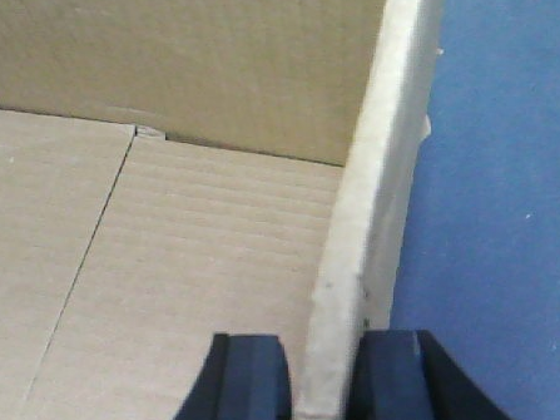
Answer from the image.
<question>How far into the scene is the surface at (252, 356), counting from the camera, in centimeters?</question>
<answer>9.8 cm.</answer>
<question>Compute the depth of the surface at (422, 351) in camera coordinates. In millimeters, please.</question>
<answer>98 mm.</answer>
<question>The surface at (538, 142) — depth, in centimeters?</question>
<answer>50.8 cm.</answer>
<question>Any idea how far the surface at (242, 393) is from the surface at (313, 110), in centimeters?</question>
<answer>22.0 cm.</answer>
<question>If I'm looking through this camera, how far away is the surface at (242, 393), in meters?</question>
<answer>0.091 m.</answer>
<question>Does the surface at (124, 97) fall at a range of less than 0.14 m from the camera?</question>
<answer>No.</answer>
